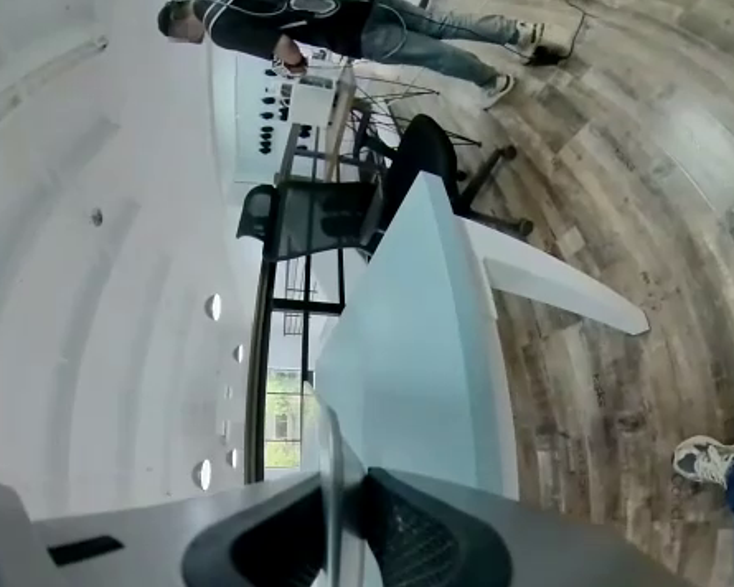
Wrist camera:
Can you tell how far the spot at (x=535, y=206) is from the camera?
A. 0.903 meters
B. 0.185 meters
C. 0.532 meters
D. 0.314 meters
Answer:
A. 0.903 meters
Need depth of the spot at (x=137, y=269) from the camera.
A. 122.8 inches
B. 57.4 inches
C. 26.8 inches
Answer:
A. 122.8 inches
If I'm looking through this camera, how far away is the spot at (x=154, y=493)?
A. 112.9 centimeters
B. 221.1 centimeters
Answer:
B. 221.1 centimeters
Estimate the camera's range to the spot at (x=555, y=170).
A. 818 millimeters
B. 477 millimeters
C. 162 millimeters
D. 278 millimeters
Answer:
A. 818 millimeters
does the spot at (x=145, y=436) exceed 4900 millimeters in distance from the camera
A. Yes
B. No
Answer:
B. No
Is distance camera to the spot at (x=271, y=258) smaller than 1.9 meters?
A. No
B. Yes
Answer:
B. Yes
